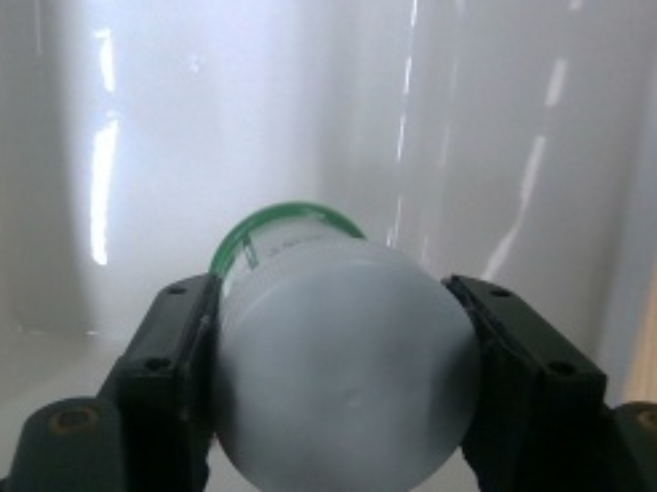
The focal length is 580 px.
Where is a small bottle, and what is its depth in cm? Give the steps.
Pixel: (348, 343)
Edges: (216, 358), (475, 354)
Size in pixels = √((475 - 216)² + (358 - 354)²) = 259 px
Physical size ≈ 3.8 cm
Distance = focal length × physical size / size in pixels = 580 × 3.8 / 259 = 8.5 cm
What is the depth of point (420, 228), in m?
0.226
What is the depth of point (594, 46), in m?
0.208
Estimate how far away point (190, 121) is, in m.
0.213
